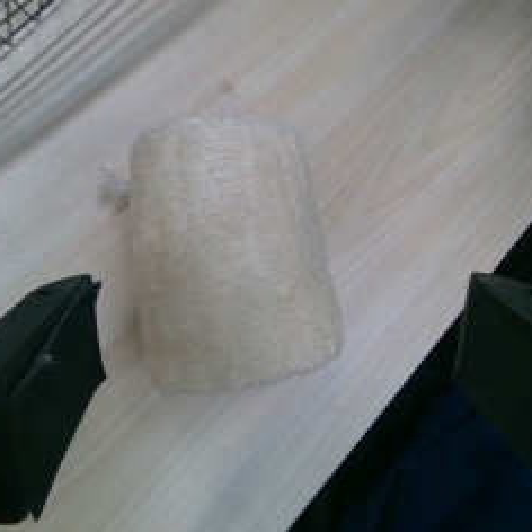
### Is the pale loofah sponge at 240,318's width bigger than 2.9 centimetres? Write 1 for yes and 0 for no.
1

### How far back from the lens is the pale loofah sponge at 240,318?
5.3 inches

